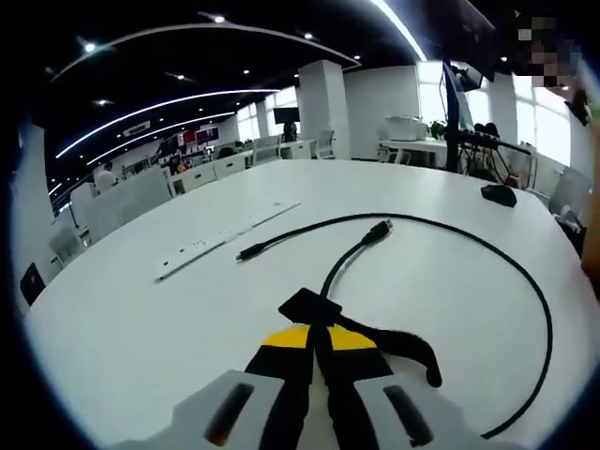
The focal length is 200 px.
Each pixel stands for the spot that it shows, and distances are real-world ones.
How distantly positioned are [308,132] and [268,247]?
4212 millimetres

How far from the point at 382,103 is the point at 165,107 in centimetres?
548.5

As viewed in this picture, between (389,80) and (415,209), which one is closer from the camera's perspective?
(415,209)

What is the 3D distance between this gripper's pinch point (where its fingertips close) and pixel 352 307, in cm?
4.6

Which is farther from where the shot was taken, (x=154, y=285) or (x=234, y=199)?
(x=234, y=199)

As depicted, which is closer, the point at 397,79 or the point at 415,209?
the point at 415,209

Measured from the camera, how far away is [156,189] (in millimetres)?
648

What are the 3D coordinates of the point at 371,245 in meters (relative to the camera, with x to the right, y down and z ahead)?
(0.069, 0.016, 0.228)

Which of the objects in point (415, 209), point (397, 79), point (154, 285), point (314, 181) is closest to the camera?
point (154, 285)

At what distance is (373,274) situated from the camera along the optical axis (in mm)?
184

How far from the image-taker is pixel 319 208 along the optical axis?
13.36 inches

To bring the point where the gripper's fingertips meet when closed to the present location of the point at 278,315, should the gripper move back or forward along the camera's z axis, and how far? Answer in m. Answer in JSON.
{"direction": "forward", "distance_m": 0.030}

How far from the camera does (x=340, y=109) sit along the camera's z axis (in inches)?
139.47

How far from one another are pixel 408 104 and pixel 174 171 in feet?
15.106

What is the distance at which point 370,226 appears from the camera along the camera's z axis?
26.6 centimetres

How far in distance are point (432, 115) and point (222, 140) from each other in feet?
20.114

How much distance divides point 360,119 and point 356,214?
4625 millimetres

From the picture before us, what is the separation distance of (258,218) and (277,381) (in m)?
0.302

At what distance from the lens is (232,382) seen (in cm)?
5.0

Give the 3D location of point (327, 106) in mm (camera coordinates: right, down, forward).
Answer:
(271, -2440, 3323)

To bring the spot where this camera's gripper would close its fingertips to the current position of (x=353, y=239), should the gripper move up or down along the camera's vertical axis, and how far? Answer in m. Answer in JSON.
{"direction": "up", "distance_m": 0.040}

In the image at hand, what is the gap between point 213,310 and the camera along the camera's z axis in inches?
6.32

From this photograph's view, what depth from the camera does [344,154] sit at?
3951 millimetres

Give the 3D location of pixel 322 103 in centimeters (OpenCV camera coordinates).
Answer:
(18.3, -254.0, 336.0)

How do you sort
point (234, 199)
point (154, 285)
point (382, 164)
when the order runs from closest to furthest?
point (154, 285) → point (234, 199) → point (382, 164)

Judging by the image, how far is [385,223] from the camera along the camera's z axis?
25.3 cm

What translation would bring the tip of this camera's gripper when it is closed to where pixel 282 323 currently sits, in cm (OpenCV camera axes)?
(-2.2, 2.4, 2.2)
